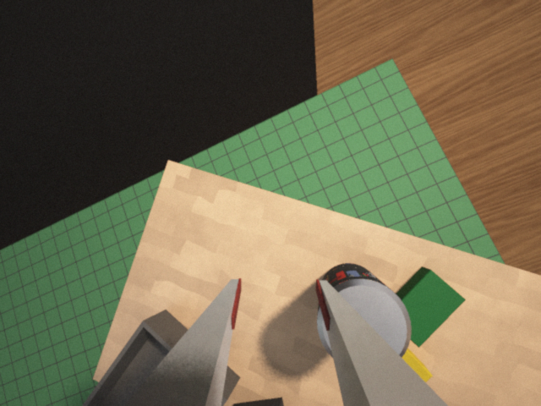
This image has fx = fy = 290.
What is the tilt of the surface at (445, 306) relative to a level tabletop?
0 deg.
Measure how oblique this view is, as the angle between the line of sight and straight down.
12 deg.
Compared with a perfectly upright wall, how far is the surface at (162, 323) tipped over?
0 deg.
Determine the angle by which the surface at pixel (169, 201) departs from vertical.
90 deg.
